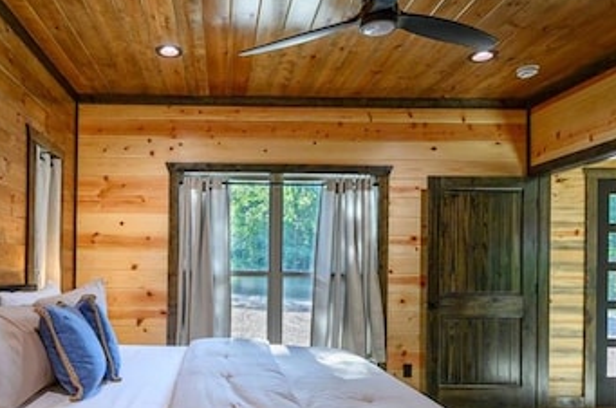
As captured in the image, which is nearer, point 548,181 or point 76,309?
point 76,309

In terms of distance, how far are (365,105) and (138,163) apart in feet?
6.62

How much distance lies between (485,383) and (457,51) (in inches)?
103

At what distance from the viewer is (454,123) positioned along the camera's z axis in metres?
4.53

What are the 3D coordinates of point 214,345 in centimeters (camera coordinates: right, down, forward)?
(-57, 84, 266)

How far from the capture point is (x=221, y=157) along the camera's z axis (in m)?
4.11

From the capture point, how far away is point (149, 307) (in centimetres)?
381

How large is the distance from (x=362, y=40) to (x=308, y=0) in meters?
0.65

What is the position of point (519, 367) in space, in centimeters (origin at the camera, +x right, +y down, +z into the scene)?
(169, 139, 421)

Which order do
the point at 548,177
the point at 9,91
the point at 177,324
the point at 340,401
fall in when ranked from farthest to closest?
the point at 548,177, the point at 177,324, the point at 9,91, the point at 340,401

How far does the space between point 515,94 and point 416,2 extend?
194cm

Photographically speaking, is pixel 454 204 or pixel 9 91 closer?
pixel 9 91

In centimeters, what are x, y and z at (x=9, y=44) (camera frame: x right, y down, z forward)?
(-176, -94, 263)

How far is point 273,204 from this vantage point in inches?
167

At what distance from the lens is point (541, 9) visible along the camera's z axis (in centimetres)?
312

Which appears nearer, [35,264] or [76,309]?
[76,309]

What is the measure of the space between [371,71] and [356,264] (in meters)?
1.52

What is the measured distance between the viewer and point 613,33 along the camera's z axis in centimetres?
349

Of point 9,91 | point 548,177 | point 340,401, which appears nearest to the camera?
point 340,401

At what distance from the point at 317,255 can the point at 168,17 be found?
222 cm

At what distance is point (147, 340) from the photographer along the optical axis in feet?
12.3

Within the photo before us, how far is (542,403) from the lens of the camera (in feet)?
13.8

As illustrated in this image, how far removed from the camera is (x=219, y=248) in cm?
399
